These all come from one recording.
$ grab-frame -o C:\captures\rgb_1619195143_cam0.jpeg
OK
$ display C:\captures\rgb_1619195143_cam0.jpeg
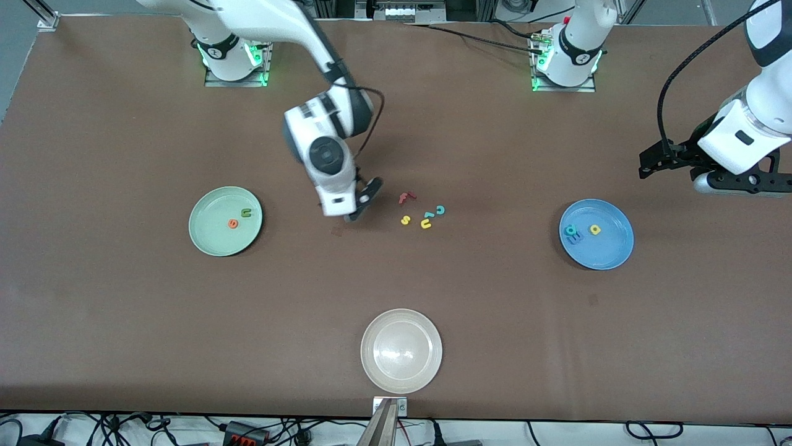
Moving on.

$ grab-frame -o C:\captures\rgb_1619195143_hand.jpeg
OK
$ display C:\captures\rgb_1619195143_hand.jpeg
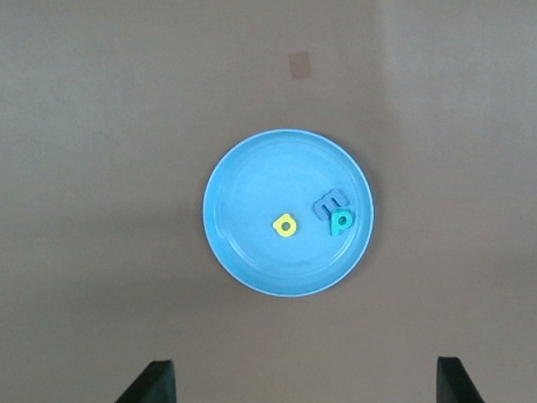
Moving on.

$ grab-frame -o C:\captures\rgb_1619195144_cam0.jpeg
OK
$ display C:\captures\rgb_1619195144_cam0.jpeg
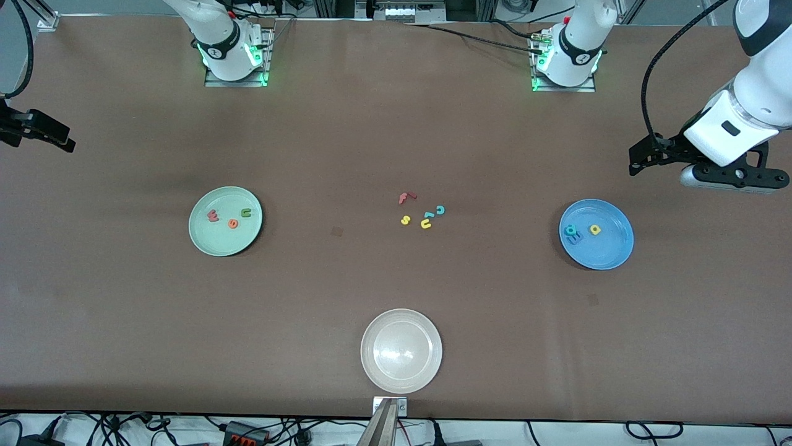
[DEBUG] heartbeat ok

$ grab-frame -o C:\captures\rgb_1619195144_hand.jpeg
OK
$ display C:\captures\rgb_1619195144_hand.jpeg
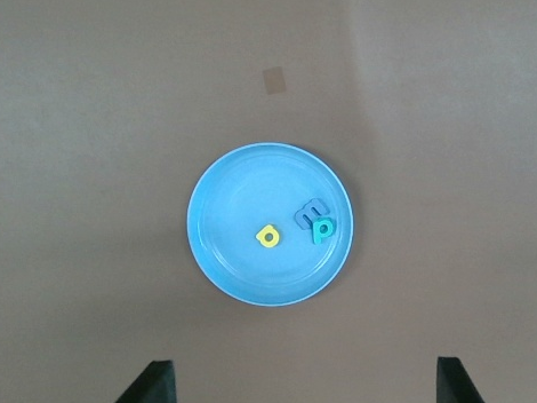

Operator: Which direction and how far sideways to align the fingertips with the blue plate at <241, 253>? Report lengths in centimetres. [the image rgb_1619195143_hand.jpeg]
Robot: Just about 10.5 cm to the left.
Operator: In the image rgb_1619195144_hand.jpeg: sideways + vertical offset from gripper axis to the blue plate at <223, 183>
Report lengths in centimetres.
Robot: That's 12.6 cm to the left and 4.9 cm up.
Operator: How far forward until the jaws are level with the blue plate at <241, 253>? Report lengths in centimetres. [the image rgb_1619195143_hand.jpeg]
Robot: 37.1 cm forward.
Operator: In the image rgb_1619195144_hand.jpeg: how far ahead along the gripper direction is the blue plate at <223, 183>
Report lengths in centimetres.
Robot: Looks like 37.6 cm.
